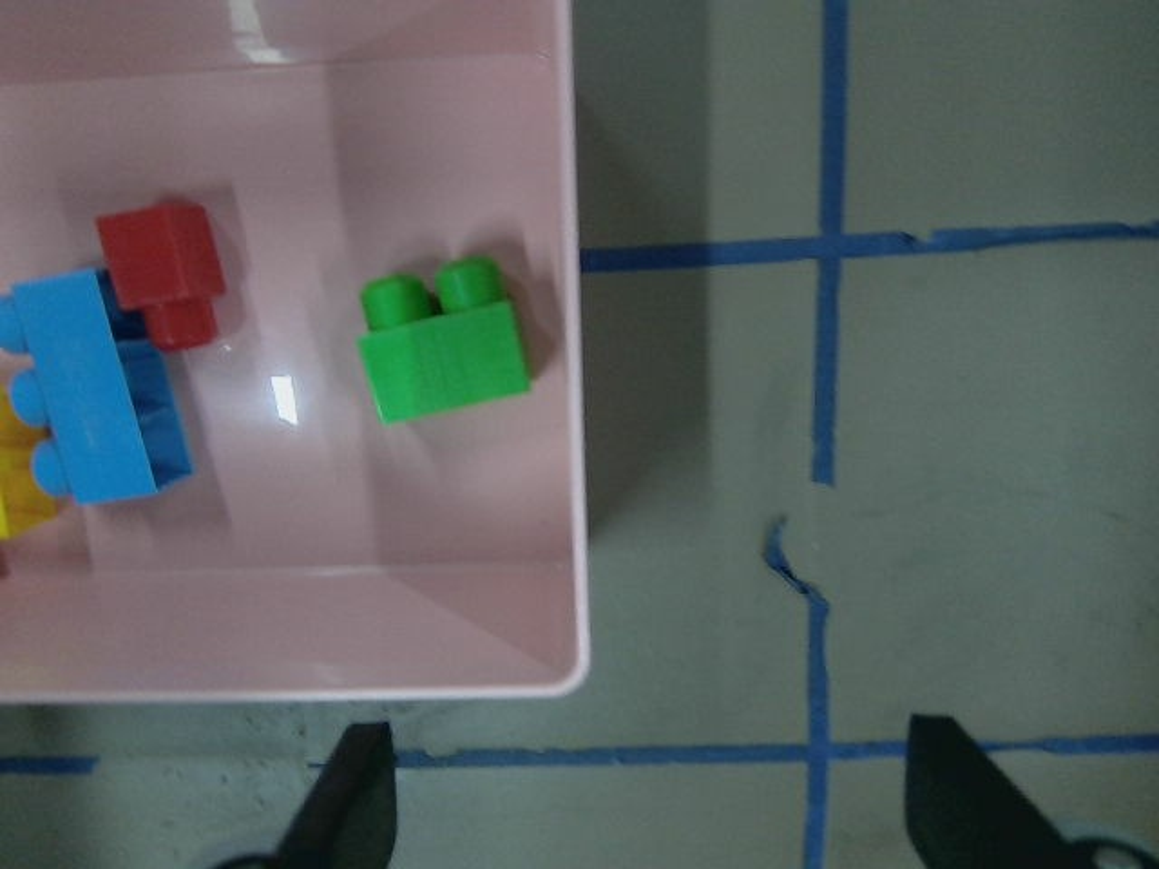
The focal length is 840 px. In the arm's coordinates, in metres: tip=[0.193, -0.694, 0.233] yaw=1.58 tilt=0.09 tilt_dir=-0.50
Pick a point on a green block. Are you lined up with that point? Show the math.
Green block: pixel (444, 352)
Where the gripper would land: (632, 480)
Error right in the picture ≈ -0.075 m
Error up in the picture ≈ 0.062 m
Picture right, in the arm's axes = (cos(yaw), sin(yaw)) = (cos(1.58), sin(1.58)) = (-0.009, 1.000)
Picture up, in the arm's axes = (-sin(yaw), cos(yaw)) = (-1.000, -0.009)
Move = error right × picture right + error up × picture up = -0.075 × (-0.009, 1.000) + 0.062 × (-1.000, -0.009) = (-0.061, -0.076) m
Target = tip + move = (0.193, -0.694) + (-0.061, -0.076) = (0.132, -0.770) m
Distance to move = √((-0.061)² + (-0.076)²) = 0.097 m
Lined up (within 0.02 m)? 0.097 ≥ 0.02, so no
